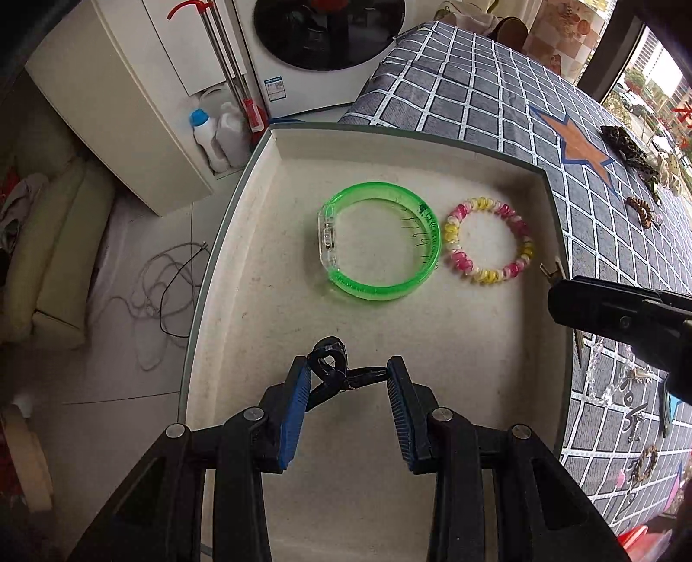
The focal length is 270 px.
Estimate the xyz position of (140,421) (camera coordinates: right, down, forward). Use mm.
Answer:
(-735, 445, 650)

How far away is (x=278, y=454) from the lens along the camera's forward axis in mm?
65

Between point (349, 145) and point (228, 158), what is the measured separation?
89.2cm

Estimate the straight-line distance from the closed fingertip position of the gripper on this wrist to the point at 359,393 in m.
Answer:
0.02

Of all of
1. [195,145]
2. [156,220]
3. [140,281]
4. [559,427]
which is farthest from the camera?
[156,220]

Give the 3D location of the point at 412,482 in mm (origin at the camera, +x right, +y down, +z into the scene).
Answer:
(37, 110, 126)

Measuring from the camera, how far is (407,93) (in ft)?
0.69

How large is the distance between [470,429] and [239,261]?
15.6 centimetres

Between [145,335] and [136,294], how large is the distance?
171 millimetres

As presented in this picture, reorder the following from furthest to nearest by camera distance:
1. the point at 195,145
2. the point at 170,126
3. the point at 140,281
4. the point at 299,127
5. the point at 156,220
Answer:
1. the point at 156,220
2. the point at 140,281
3. the point at 195,145
4. the point at 170,126
5. the point at 299,127

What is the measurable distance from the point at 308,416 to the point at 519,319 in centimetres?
14.5

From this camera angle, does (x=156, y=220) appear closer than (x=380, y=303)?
No

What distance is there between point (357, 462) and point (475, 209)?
0.18 meters

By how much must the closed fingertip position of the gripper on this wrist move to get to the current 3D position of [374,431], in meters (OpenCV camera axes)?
(0.015, 0.042, 0.005)

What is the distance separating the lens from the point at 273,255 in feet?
0.55

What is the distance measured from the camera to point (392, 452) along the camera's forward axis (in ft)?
0.43

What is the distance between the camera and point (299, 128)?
0.16m

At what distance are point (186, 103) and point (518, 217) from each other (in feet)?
3.48

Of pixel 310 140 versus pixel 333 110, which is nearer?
pixel 310 140

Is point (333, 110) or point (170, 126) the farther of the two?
point (333, 110)

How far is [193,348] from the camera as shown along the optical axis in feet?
0.41

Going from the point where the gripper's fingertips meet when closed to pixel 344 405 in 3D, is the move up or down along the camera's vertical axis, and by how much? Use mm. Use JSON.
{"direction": "down", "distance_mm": 27}

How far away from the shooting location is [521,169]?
0.506 ft

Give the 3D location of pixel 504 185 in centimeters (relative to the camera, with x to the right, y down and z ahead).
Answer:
(12.3, -8.6, 17.1)

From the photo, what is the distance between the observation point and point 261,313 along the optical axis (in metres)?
0.16

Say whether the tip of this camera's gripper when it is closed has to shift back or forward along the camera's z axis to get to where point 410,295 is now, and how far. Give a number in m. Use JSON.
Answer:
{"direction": "forward", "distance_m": 0.025}

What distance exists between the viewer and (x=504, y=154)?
0.491 ft
